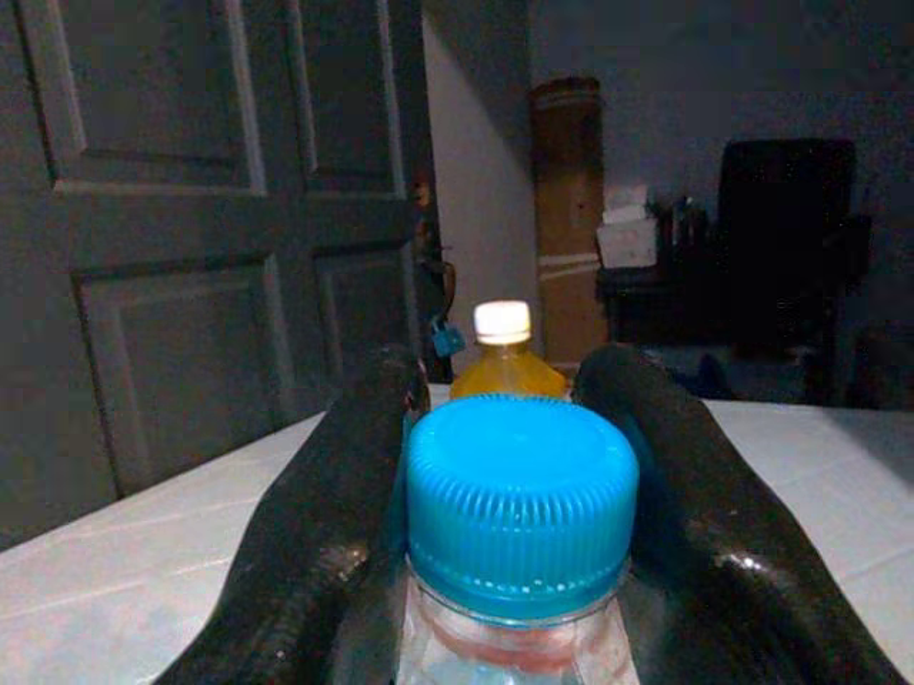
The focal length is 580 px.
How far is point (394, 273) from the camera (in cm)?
105.8
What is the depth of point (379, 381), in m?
0.082
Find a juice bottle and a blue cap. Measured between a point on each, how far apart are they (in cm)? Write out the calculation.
Juice bottle: pixel (503, 350), depth: about 31.1 cm
Blue cap: pixel (521, 500), depth: about 6.2 cm
Gap in the image plane: about 2.1 cm
Depth gap = 31.1 - 6.2 = 24.9 cm
Distance = sqrt(gap in the image plane^2 + depth gap^2) = sqrt(2.1^2 + 24.9^2) = 25.0 cm
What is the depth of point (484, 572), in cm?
6.3
